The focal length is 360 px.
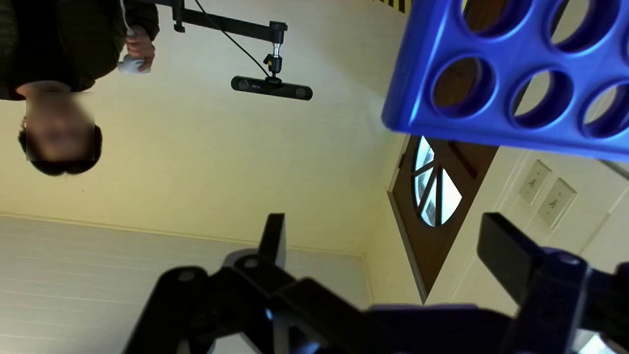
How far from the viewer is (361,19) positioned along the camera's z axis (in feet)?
5.583

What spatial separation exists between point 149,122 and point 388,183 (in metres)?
1.388

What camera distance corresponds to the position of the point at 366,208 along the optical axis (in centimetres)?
226.1

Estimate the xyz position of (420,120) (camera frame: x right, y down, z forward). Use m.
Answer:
(0.043, -0.024, 0.149)

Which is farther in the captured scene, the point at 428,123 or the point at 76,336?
the point at 76,336

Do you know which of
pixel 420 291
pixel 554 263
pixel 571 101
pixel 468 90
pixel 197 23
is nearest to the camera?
pixel 554 263

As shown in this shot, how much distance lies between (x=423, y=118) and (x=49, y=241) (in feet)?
8.486

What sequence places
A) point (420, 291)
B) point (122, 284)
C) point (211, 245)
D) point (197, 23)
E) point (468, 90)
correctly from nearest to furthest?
point (197, 23), point (468, 90), point (420, 291), point (122, 284), point (211, 245)

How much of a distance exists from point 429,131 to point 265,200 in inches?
82.42

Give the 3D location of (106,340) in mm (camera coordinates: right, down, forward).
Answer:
(-990, 760, 1701)

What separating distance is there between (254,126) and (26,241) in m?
1.507

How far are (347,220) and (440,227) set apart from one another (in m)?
0.869

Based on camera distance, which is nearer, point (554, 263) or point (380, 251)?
point (554, 263)

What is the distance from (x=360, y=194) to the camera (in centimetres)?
221.0

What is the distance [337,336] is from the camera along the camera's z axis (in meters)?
0.078

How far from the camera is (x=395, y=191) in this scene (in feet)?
6.837

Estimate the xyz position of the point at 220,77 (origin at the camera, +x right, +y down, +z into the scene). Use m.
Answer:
(-0.483, -0.512, 1.814)

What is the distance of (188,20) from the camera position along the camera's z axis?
0.743m

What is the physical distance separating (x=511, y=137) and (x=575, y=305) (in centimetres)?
8.7

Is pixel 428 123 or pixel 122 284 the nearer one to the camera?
pixel 428 123

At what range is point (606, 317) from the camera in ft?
0.370

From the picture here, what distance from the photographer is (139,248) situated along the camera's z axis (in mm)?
2196

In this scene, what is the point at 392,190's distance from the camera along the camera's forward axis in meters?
2.125
